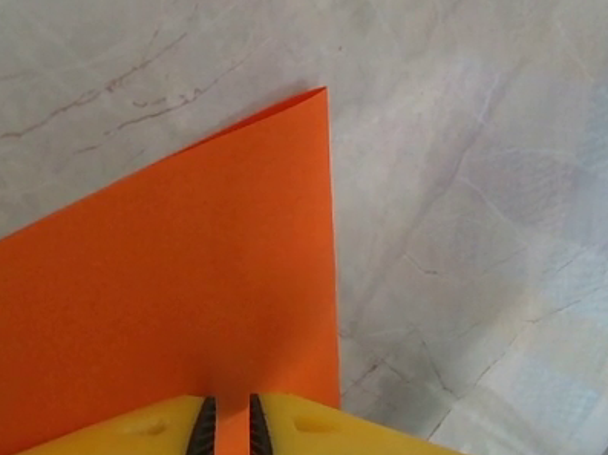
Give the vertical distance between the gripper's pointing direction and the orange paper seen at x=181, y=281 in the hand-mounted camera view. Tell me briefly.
Looks like 0.029 m up.
